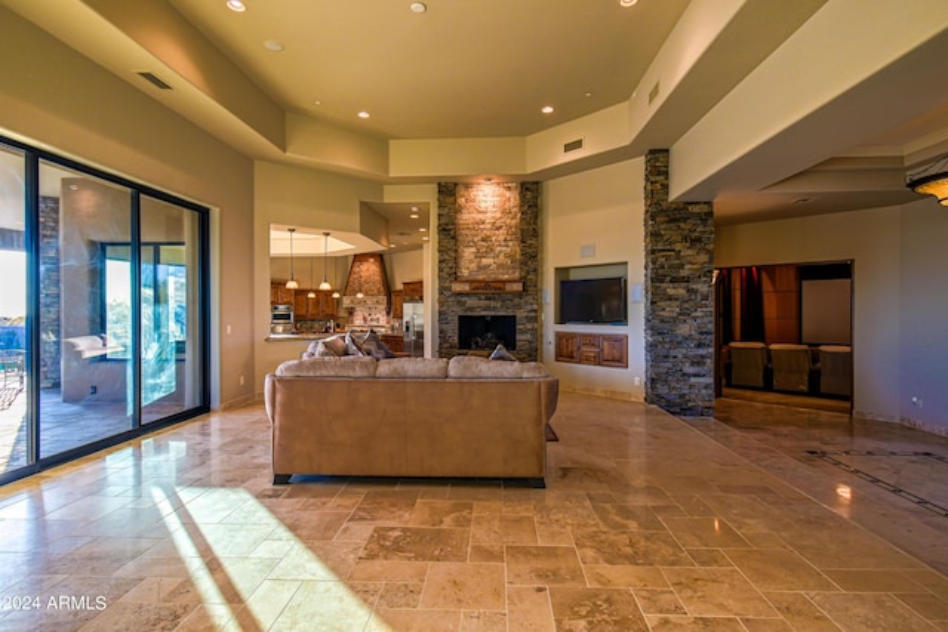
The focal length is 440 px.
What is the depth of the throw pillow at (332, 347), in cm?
480.9
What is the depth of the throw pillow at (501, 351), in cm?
414.3
